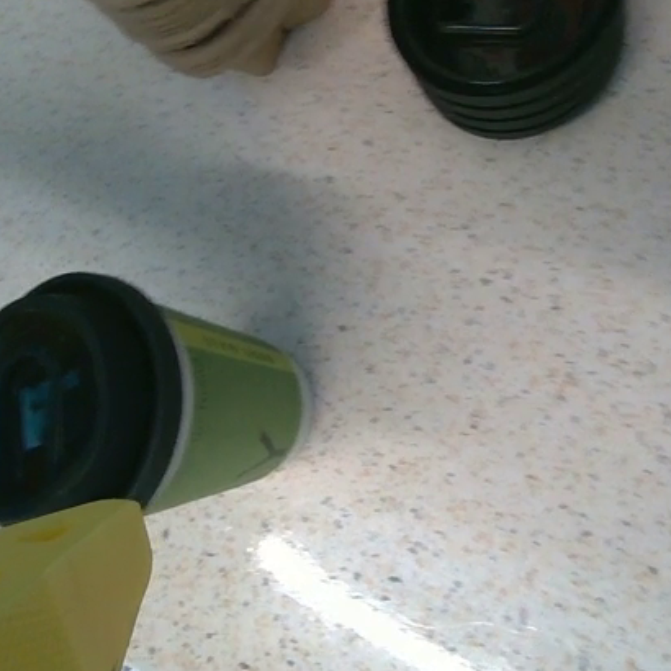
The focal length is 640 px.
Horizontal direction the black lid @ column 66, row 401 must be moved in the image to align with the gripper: right.
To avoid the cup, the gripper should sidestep right.
